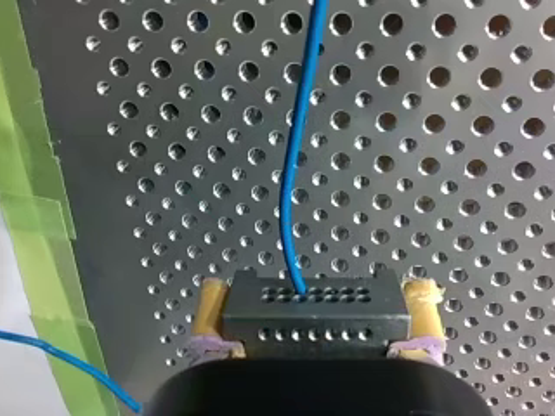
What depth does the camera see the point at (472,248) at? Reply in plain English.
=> Relative to the camera, the point at (472,248) sits at a depth of 24.7 cm.
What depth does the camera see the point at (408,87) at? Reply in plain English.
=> Relative to the camera, the point at (408,87) sits at a depth of 21.5 cm.
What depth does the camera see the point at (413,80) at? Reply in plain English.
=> Relative to the camera, the point at (413,80) sits at a depth of 21.4 cm.
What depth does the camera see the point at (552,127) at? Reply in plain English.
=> Relative to the camera, the point at (552,127) sits at a depth of 21.0 cm.
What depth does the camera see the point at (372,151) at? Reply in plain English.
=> Relative to the camera, the point at (372,151) sits at a depth of 23.3 cm.
